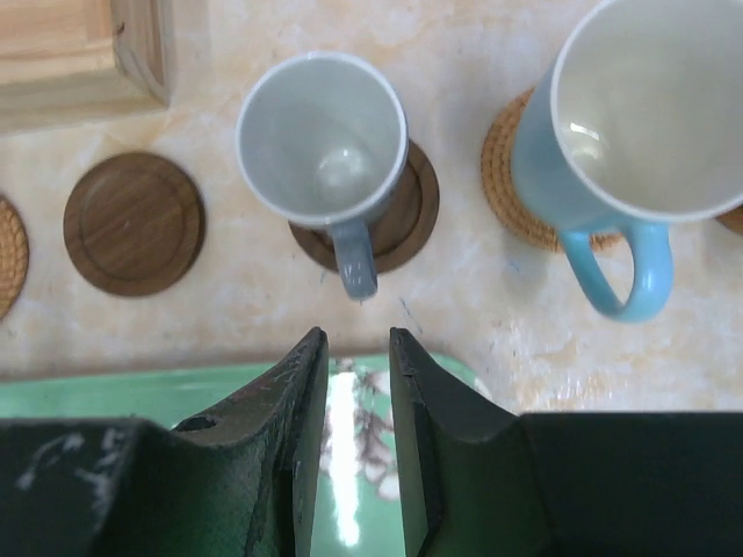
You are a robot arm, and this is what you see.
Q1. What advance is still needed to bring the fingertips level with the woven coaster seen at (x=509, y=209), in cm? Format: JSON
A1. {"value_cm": 11.8}

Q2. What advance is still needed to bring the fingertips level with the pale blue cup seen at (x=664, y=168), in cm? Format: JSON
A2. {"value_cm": 8.2}

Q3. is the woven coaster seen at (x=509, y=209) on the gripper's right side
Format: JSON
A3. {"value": true}

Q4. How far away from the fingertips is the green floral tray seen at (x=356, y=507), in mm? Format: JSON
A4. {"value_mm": 155}

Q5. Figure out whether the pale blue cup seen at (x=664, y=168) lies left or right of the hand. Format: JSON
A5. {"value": "right"}

